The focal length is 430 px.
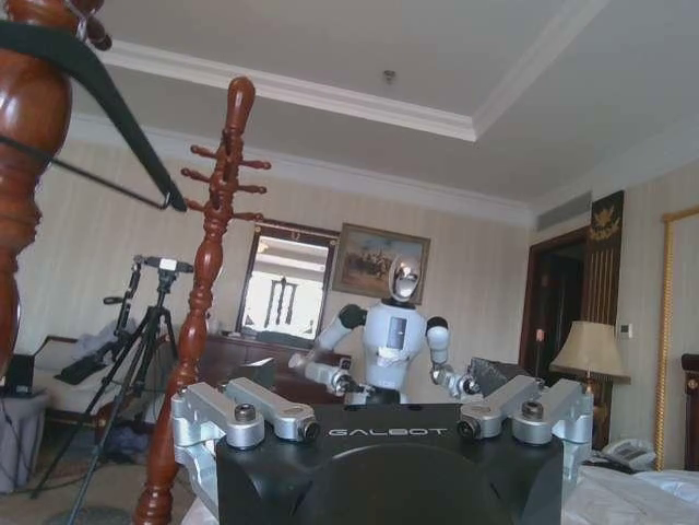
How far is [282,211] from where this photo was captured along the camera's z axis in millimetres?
3777

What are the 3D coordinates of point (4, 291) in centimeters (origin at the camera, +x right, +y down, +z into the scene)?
(-34.4, 2.2, 42.2)

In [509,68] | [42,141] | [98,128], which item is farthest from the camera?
[98,128]

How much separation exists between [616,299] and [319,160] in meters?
2.53

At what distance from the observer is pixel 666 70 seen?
206.7cm

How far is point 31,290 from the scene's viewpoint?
3422mm

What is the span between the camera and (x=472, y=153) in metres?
3.22

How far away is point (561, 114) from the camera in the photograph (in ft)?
8.33

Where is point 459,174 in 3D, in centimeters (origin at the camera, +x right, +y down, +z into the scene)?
(90.8, -80.1, 364.8)

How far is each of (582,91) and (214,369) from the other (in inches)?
115.29

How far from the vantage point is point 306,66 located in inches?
105.59

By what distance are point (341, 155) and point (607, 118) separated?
1948mm

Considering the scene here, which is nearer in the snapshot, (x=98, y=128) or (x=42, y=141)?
(x=42, y=141)

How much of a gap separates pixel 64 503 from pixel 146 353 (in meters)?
0.88

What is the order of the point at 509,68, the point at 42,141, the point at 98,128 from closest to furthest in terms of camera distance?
the point at 42,141 < the point at 509,68 < the point at 98,128

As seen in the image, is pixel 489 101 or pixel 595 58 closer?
pixel 595 58

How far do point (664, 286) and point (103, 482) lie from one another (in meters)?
3.34

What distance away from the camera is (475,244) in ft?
12.98

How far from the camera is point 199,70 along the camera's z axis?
2802mm

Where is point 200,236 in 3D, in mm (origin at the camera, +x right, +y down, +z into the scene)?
(-1294, -274, 3666)

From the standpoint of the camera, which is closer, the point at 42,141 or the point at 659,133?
the point at 42,141

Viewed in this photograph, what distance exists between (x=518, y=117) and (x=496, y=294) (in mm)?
1747

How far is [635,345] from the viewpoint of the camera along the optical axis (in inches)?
100.29
